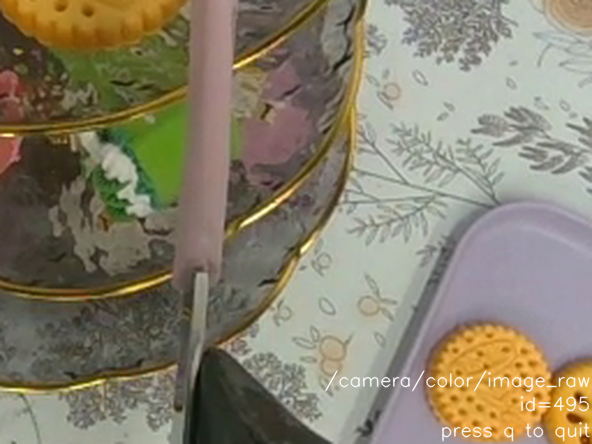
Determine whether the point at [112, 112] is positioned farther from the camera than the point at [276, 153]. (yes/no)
No.

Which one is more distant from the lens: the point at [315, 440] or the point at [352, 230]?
point at [352, 230]

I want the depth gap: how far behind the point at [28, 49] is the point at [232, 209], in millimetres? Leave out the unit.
87

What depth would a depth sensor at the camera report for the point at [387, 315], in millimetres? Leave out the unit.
439

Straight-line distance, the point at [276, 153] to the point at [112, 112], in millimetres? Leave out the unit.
100

